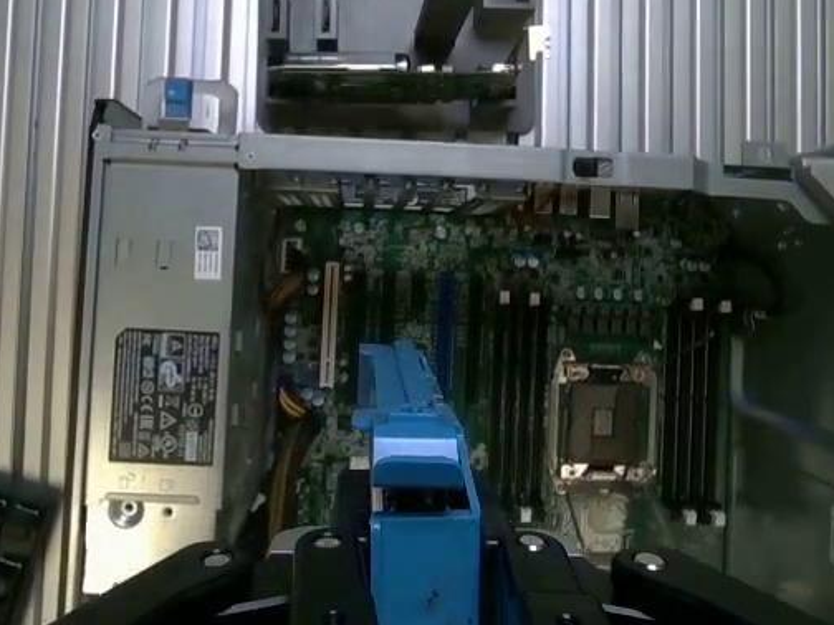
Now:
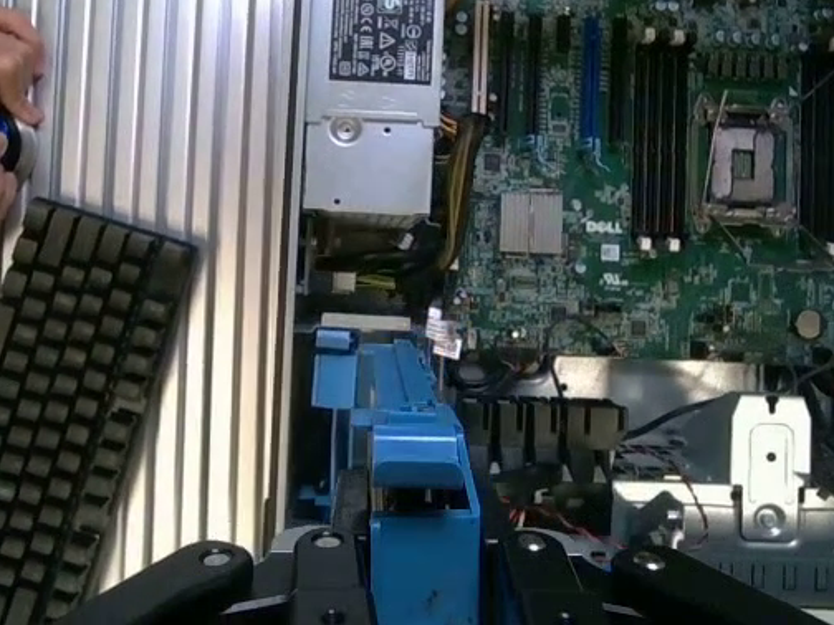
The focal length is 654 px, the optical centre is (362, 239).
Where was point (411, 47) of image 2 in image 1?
[192, 426]
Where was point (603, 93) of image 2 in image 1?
[460, 349]
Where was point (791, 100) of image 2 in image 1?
[656, 353]
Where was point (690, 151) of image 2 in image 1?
[550, 409]
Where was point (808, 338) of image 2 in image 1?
hidden
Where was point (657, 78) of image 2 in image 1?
[517, 334]
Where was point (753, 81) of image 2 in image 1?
[616, 336]
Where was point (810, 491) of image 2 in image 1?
out of view
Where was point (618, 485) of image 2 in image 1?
out of view
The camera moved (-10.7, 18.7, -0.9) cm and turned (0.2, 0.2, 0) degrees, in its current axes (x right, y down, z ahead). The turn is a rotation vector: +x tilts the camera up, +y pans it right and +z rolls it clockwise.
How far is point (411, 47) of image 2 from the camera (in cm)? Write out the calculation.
Match in image 1: (192, 426)
Lens distortion: small
With the camera's turn undone = (192, 426) rotated by (-0.2, -0.2, 0) degrees = (189, 429)
Disparity in y = 429 - 47 = 382 px
Pixels from centre = 429 - 239 = 190 px
Depth = (focal length × move down - pixels from centre × move ahead) / disparity = (654 × 18.7 - 190 × (-0.9)) / 382 = (12229.8 - (-171)) / 382 = 12400.8 / 382 = 32.5 cm
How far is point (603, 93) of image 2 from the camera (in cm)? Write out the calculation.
Match in image 1: (460, 349)
Lens distortion: small
With the camera's turn undone = (460, 349) rotated by (-0.2, -0.2, 0) degrees = (458, 351)
Disparity in y = 351 - 93 = 258 px
Pixels from centre = 351 - 239 = 112 px
Depth = (focal length × move down - pixels from centre × move ahead) / disparity = (654 × 18.7 - 112 × (-0.9)) / 258 = (12229.8 - (-100.8)) / 258 = 12330.6 / 258 = 47.8 cm
